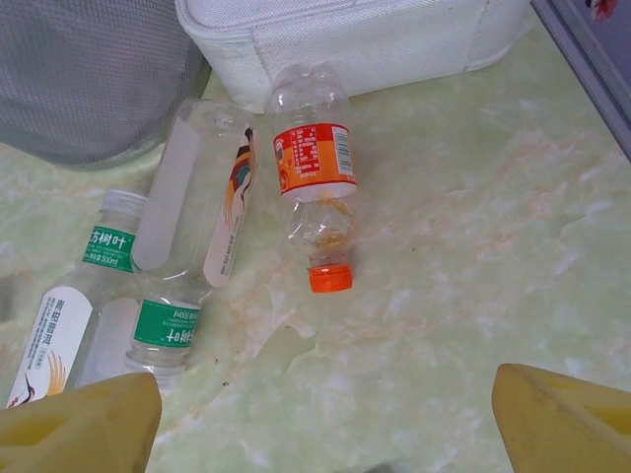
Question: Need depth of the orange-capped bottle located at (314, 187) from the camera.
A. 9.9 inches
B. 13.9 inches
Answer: A.

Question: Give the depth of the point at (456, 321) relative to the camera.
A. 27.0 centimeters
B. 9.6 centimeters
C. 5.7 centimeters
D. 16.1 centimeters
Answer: A.

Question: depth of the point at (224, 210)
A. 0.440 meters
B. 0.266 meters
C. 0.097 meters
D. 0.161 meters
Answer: B.

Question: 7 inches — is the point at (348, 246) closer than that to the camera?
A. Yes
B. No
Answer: B.

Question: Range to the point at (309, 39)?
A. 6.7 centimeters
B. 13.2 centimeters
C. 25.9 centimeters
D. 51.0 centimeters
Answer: C.

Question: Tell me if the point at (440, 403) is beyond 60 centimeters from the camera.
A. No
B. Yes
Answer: A.

